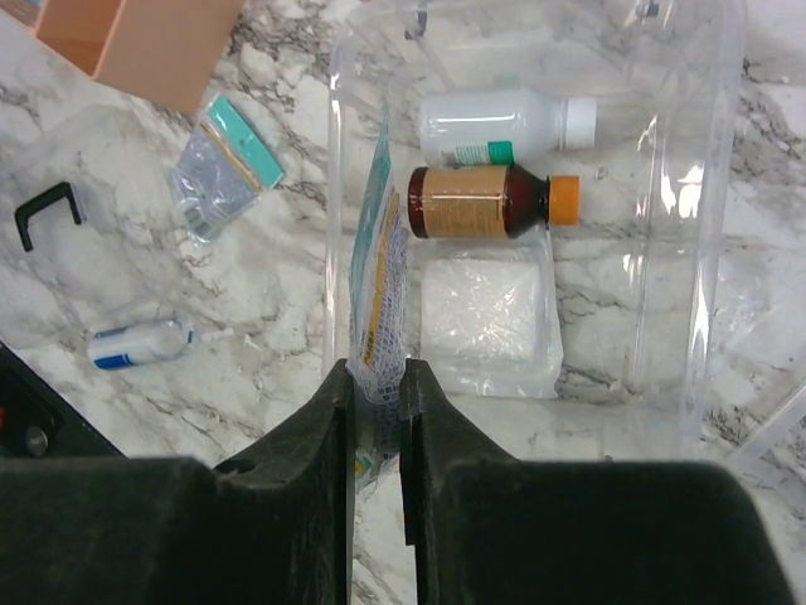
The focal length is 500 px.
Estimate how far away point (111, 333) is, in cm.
41.7
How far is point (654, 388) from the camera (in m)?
0.305
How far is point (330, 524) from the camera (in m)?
0.074
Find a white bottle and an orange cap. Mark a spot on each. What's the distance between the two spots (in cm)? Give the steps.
White bottle: pixel (510, 125), depth ~ 27.7 cm
Orange cap: pixel (563, 188), depth ~ 28.0 cm
Offset across the image ~ 4.6 cm
Depth offset = 28.0 - 27.7 = 0.3 cm
Straight-line distance = sqrt(offset across the image**2 + depth offset**2) = sqrt(4.6**2 + 0.3**2) = 4.6 cm
